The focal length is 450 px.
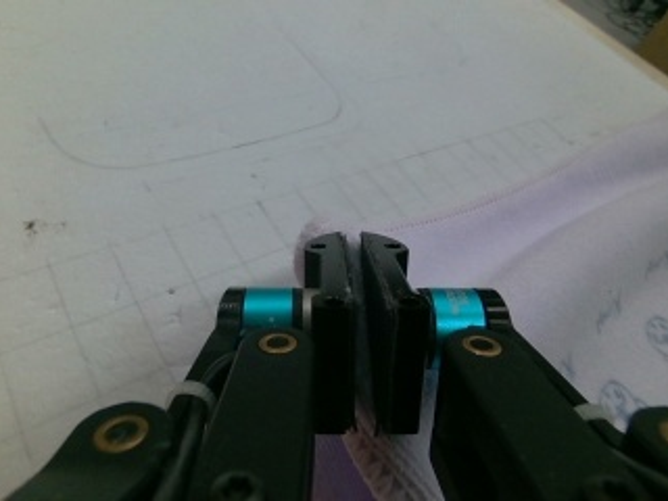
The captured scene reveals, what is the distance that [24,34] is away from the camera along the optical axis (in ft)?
0.657

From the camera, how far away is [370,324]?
0.094 m

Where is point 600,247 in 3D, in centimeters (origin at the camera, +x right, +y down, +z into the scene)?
(11.3, -0.1, 19.9)

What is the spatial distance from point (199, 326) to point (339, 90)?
0.532 feet

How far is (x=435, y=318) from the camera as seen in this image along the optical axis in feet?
0.273

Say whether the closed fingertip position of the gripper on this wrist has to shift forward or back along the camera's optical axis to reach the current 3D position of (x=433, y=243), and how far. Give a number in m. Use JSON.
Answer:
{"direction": "forward", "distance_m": 0.070}

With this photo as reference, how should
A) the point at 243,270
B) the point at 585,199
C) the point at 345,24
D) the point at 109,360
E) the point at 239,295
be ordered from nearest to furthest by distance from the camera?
1. the point at 239,295
2. the point at 109,360
3. the point at 243,270
4. the point at 585,199
5. the point at 345,24

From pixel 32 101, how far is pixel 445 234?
0.178 meters

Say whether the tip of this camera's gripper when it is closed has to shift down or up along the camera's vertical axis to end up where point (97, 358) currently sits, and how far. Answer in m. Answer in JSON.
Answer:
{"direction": "down", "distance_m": 0.024}

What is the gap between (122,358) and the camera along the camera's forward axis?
0.430 feet

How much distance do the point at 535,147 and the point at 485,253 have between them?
12.9cm

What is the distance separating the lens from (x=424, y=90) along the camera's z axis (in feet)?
0.917

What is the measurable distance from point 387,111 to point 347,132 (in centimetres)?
3.6

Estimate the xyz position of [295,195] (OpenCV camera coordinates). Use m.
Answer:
(-0.017, -0.024, 0.193)

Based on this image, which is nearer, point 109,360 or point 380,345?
point 380,345

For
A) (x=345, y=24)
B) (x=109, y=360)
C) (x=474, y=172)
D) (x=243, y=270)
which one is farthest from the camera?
(x=345, y=24)

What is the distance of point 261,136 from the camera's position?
8.21 inches

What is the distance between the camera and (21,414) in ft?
0.374

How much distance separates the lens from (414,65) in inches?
11.61

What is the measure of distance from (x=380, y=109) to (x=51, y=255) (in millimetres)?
180

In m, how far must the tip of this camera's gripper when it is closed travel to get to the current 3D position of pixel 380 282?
0.026

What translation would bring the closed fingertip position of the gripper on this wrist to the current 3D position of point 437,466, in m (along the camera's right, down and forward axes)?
(0.014, 0.028, -0.039)

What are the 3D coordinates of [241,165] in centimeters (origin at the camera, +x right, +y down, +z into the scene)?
(-4.0, -3.6, 19.4)

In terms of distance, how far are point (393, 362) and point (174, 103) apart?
0.173 meters

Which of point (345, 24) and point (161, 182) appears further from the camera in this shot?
point (345, 24)

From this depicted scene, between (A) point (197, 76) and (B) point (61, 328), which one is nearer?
(B) point (61, 328)

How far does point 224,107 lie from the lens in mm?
213
